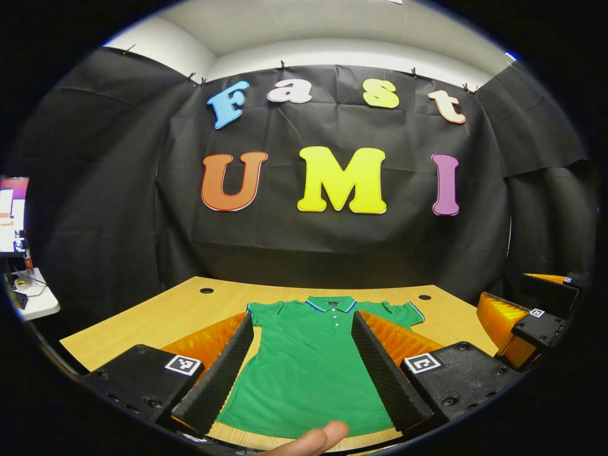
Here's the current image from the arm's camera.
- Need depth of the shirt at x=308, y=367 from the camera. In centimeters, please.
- It's 29.2 centimeters away.
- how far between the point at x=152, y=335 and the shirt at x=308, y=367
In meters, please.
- It comes to 0.360 meters.
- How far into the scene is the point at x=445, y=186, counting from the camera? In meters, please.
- 0.665 meters from the camera.
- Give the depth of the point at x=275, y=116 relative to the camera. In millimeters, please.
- Looks like 794 millimeters.
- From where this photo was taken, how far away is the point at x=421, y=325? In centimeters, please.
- The camera is 40.8 centimeters from the point at x=421, y=325.
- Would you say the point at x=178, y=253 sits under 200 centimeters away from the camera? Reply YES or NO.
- YES
